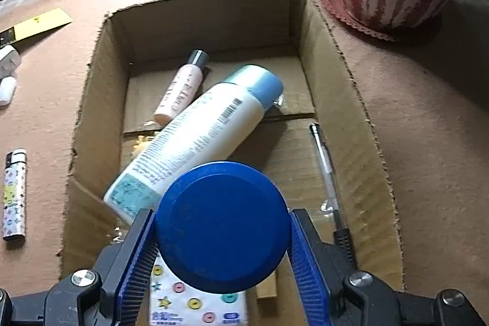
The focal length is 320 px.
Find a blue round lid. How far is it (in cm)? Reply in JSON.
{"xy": [223, 224], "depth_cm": 11.1}
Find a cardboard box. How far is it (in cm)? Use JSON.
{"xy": [272, 26], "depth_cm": 27.4}
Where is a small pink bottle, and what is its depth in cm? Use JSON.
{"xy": [186, 83], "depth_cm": 24.8}
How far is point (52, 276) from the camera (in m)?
0.203
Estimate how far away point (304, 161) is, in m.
0.228
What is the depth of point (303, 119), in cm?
24.5
